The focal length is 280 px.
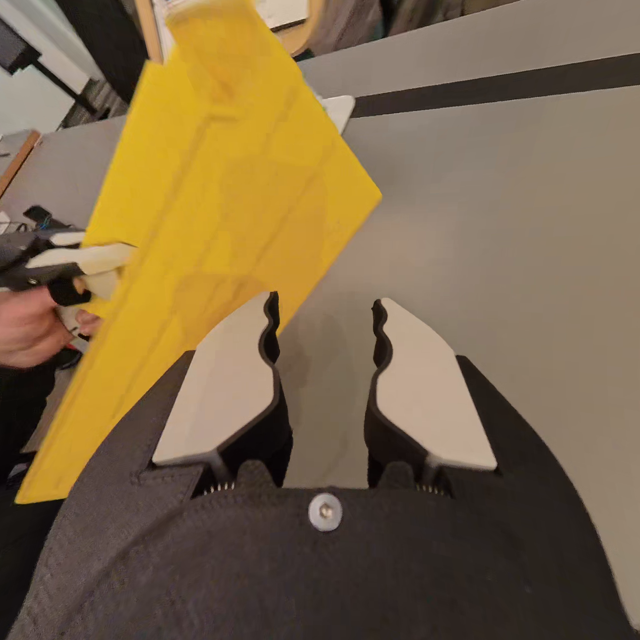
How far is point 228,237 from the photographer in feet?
0.45

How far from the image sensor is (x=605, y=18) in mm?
338

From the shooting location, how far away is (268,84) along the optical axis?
110 millimetres

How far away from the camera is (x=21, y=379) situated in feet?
1.21

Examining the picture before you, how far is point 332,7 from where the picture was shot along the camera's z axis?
6.460ft

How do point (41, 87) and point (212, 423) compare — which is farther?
point (41, 87)

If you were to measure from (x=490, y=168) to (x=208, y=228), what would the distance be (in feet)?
1.20

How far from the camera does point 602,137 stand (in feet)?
0.97

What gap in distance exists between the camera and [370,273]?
1.203 ft

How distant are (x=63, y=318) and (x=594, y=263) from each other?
547 millimetres

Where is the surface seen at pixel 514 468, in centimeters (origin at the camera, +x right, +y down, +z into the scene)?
(4.2, 3.2, 6.0)

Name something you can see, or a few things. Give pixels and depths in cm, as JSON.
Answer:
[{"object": "yellow box", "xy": [222, 217], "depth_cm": 12.9}, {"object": "dark strip", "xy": [497, 86], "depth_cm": 37.3}]

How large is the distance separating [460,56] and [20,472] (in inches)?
36.09

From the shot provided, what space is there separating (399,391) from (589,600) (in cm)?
4.6

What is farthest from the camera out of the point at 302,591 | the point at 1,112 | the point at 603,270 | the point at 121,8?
the point at 1,112

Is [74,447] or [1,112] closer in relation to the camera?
[74,447]

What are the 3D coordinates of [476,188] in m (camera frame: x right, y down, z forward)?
(0.192, -0.161, 0.340)

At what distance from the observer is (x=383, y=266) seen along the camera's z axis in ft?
1.19
